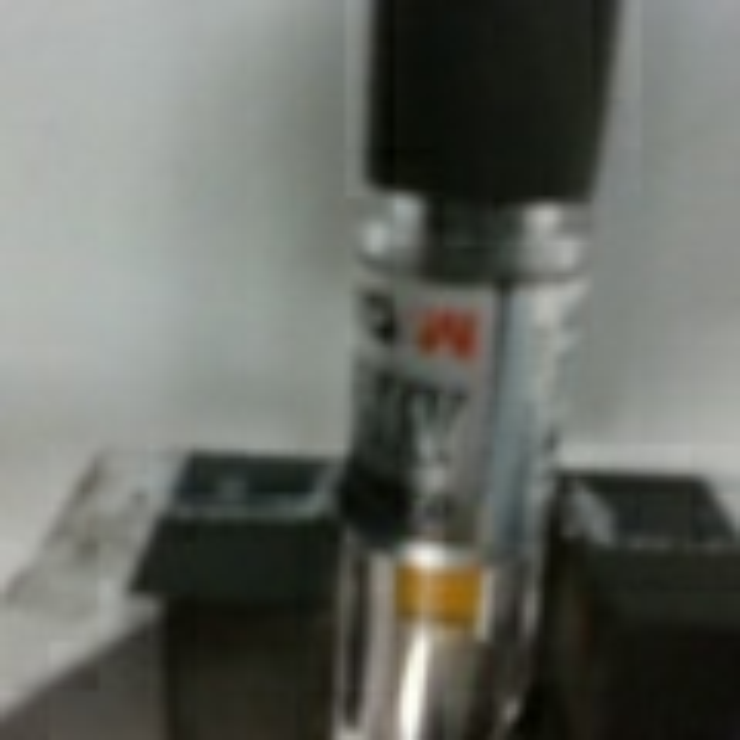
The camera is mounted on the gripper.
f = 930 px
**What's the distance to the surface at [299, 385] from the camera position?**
About 8.2 centimeters.

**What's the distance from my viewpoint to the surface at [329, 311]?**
About 7.8 centimeters.

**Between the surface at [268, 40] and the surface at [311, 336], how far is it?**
About 2.4 centimeters.

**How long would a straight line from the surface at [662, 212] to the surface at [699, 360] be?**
About 1.5 centimeters.

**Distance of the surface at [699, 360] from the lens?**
About 8.2 centimeters.

